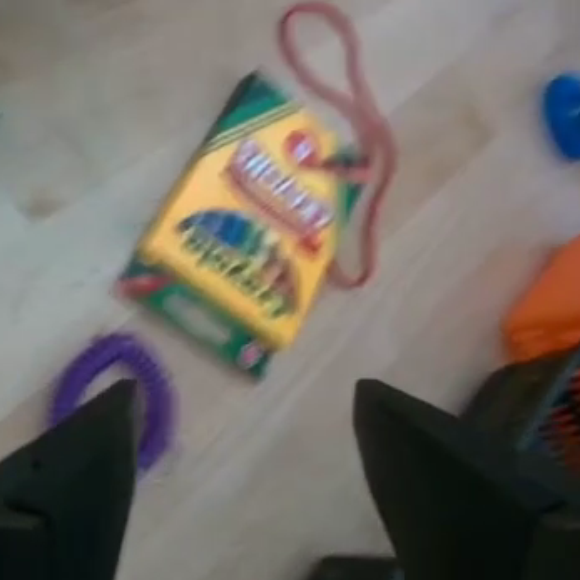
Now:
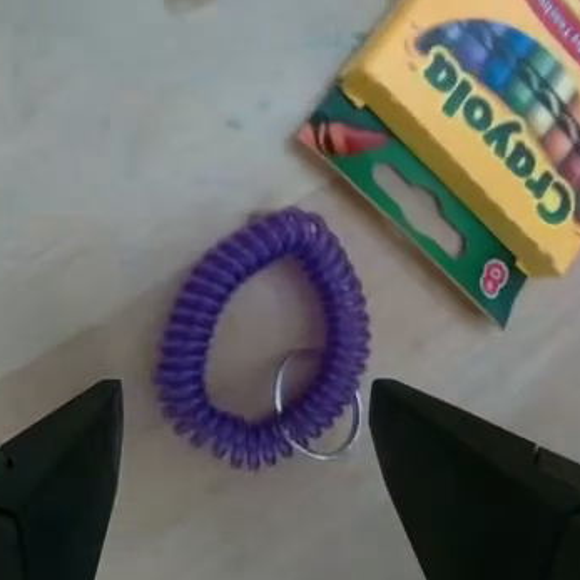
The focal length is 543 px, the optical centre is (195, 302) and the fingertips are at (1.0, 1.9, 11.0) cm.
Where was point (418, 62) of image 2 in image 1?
[180, 238]
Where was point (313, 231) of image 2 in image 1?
[130, 344]
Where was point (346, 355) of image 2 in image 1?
[168, 413]
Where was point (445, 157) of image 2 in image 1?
[204, 289]
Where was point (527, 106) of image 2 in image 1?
[248, 253]
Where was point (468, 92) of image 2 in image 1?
[212, 251]
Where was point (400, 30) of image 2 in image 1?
[167, 222]
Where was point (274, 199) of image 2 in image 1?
[107, 326]
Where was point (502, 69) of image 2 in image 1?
[230, 235]
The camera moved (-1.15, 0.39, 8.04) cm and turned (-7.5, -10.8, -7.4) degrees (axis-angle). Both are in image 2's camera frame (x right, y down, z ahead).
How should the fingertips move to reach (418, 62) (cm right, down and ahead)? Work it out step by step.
Match in image 1: (180, 238)
Lens distortion: small
With the camera's turn undone = (180, 238) rotated by (7.5, 10.8, 7.4) degrees = (297, 168)
Parallax in x = 297 - 418 = -121 px
Pixels from centre = 297 - 195 = 102 px
Depth = (focal length * move right - pixels from centre * move ahead) / parallax = (543 * (-1.15) - 102 * 8.04) / (-121) = (-624.45 - 820.08) / (-121) = -1444.53 / (-121) = 11.9 cm
Right of the camera = (x - centre x) * depth / focal length = (418 - 195) * 11.9 / 543 = 4.9 cm
Down from the camera = (y - centre y) * depth / focal length = (62 - 302) * 11.9 / 543 = -5.3 cm
Offset = (right, down, depth) - fingertips = (4.9, -5.3, 11.9) - (1.0, 1.9, 11.0) = (3.9, -7.2, 0.9) cm
Between the fingers? no
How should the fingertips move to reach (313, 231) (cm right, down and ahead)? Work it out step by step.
Match in image 1: (130, 344)
Lens distortion: small
With the camera's turn undone = (130, 344) rotated by (7.5, 10.8, 7.4) degrees = (232, 271)
Parallax in x = 232 - 313 = -81 px
Pixels from centre = 232 - 195 = 37 px
Depth = (focal length * move right - pixels from centre * move ahead) / parallax = (543 * (-1.15) - 37 * 8.04) / (-81) = (-624.45 - 297.48) / (-81) = -921.93 / (-81) = 11.4 cm
Right of the camera = (x - centre x) * depth / focal length = (313 - 195) * 11.4 / 543 = 2.5 cm
Down from the camera = (y - centre y) * depth / focal length = (231 - 302) * 11.4 / 543 = -1.5 cm
Offset = (right, down, depth) - fingertips = (2.5, -1.5, 11.4) - (1.0, 1.9, 11.0) = (1.5, -3.4, 0.4) cm
Between the fingers? no
